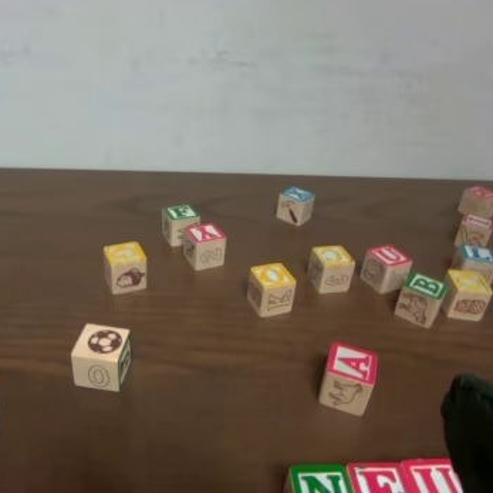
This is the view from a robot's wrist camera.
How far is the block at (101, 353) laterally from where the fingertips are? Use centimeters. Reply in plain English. Something like 7.2 cm left.
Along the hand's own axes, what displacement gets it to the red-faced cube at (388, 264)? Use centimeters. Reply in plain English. Move the gripper 14.9 cm right, 12.5 cm down and 27.8 cm forward.
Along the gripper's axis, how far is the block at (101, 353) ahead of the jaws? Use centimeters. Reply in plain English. 15.6 cm from the fingertips.
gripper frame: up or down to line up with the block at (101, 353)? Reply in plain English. In the gripper's own frame, the vertical direction toward the block at (101, 353) is down.
